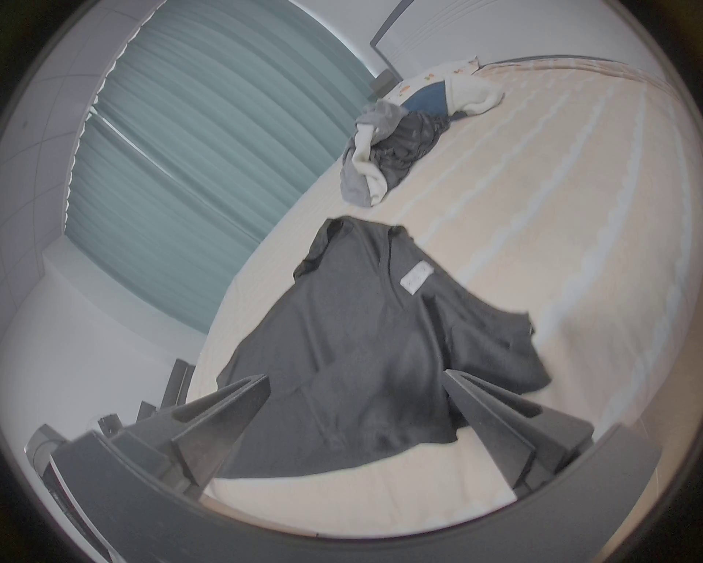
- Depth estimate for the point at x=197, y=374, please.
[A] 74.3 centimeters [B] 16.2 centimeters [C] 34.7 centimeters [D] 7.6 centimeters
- A
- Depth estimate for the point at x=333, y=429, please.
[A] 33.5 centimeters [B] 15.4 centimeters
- B
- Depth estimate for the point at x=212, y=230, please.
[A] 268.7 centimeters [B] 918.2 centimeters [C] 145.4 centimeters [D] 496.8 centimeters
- C
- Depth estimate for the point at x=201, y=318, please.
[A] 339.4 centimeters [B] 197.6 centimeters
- B
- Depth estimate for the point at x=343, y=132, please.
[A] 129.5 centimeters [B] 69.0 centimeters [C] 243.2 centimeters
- A
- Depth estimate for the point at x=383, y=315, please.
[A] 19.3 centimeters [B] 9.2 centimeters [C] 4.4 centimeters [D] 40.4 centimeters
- A
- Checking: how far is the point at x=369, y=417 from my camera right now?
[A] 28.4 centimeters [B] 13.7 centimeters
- B
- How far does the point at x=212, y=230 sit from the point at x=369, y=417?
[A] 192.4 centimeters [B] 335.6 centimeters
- A
